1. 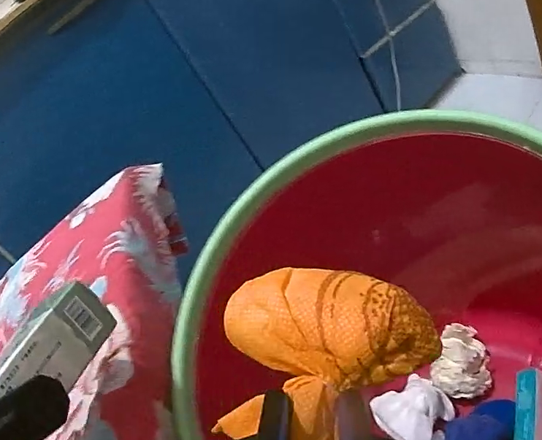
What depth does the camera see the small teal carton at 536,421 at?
About 26.4 centimeters.

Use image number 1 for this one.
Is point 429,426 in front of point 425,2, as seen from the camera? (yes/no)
Yes.

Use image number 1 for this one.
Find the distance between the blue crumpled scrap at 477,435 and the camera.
About 29.6 centimeters.

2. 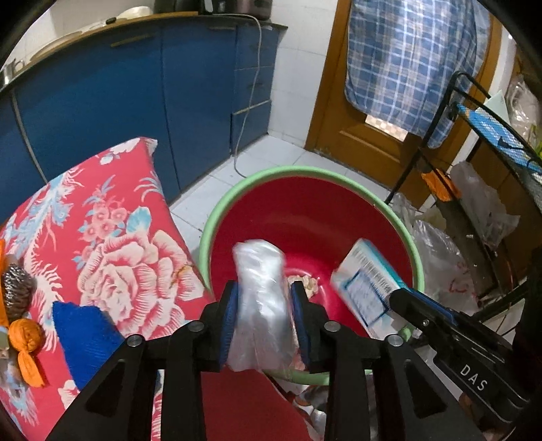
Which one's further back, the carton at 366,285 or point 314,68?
Point 314,68.

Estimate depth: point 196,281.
About 14.7 centimeters.

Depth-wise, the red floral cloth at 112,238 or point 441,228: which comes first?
The red floral cloth at 112,238.

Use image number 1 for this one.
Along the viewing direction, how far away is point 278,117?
About 93.7 centimeters.

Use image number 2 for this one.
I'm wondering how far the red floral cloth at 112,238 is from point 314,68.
About 123.7 centimeters.

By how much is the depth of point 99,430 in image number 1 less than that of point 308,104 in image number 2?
88.6 centimeters.

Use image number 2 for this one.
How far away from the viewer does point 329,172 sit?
About 25.5 centimeters.

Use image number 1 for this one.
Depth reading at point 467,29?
About 117.4 centimeters.

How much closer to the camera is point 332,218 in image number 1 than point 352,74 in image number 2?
47.9 centimeters.

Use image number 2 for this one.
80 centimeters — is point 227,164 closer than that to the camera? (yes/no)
No.

